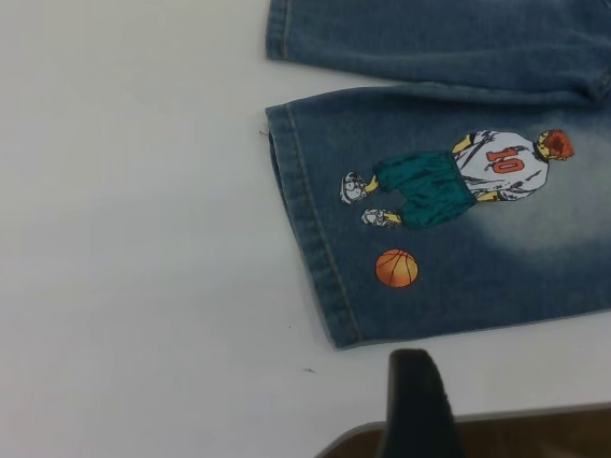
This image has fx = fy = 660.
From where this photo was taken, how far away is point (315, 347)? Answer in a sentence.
The camera is 40.2 centimeters from point (315, 347).
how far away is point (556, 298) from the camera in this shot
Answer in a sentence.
The camera is 41.6 centimeters from point (556, 298).
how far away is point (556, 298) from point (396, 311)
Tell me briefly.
Looks like 10.1 centimeters.
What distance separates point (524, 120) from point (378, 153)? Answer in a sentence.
It comes to 11.2 centimeters.
